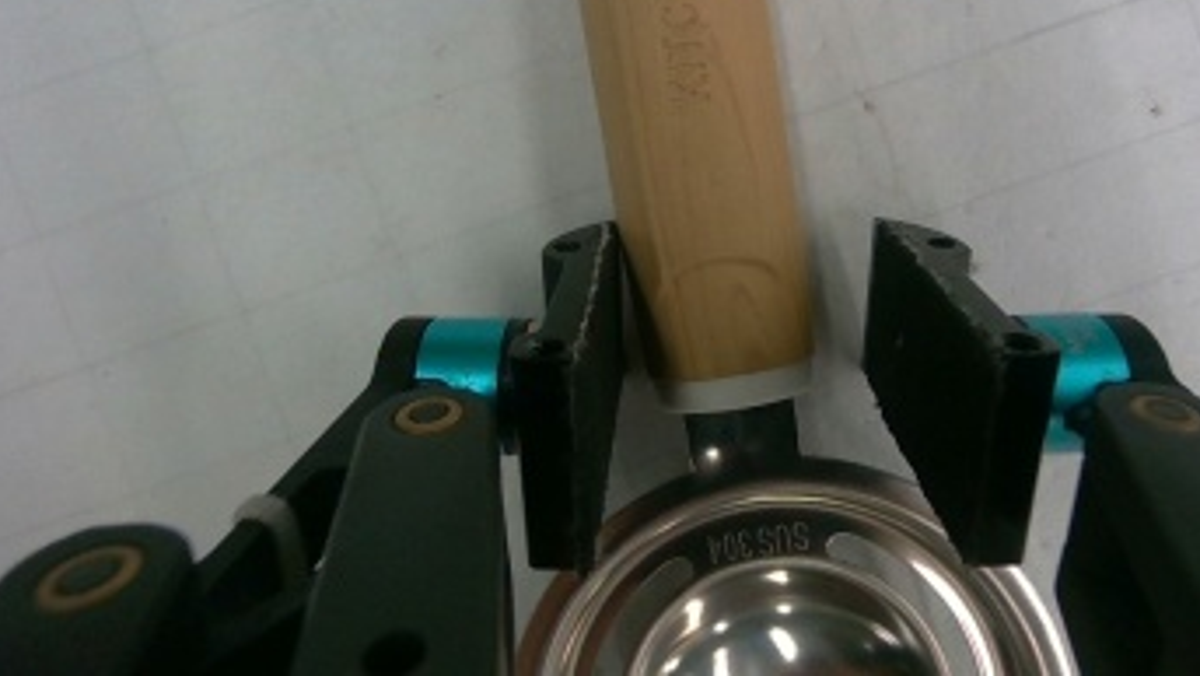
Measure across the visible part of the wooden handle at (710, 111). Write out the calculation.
Physical size: about 2.0 cm
Endpoints: (601, 129), (781, 100)
Size in the image = sqrt((781 - 601)^2 + (129 - 100)^2) = 182 px
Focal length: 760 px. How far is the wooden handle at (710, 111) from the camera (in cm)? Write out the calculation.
Depth = focal length * physical size / size in the image = 760 * 2.0 / 182 = 8.4 cm
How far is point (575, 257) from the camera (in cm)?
8.2
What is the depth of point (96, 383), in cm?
10.7
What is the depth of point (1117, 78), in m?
0.108
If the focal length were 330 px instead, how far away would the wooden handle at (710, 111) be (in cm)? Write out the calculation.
Depth = focal length * physical size / size in the image = 330 * 2.0 / 182 = 3.6 cm
